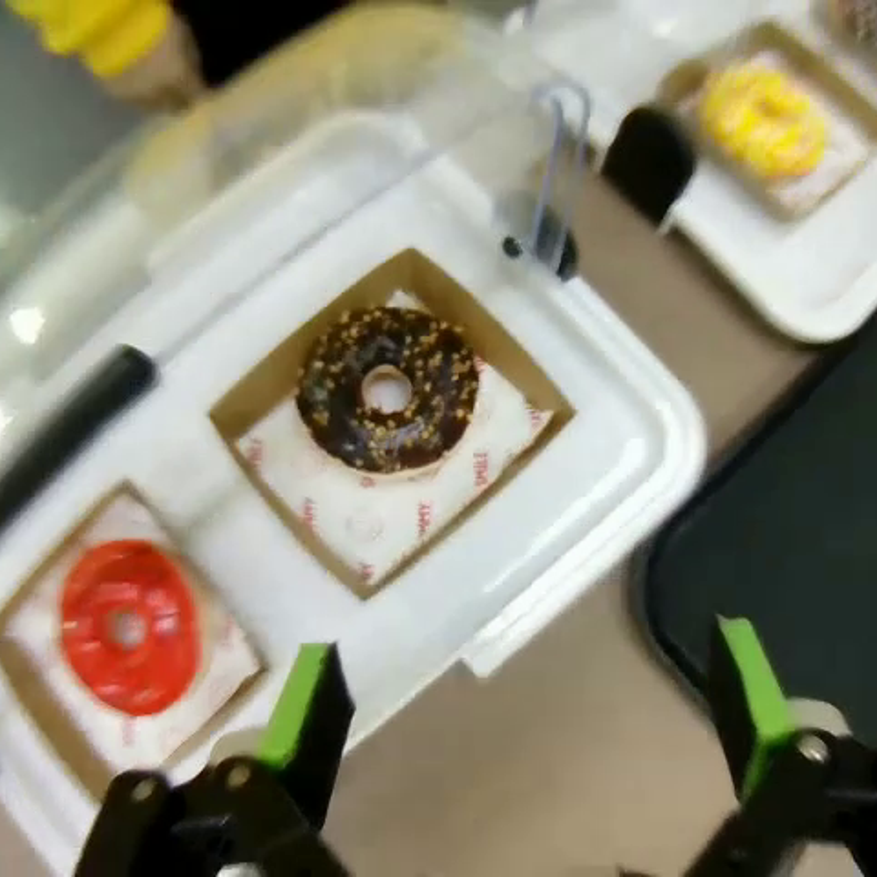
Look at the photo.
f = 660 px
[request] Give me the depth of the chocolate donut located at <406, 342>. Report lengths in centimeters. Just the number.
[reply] 32.9
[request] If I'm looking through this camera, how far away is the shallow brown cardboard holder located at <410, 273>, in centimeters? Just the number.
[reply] 35.3
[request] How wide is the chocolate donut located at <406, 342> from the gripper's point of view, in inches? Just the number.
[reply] 3.5
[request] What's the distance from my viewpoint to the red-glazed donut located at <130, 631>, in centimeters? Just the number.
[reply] 31.1
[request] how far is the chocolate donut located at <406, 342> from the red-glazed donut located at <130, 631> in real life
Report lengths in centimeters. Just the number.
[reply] 21.3
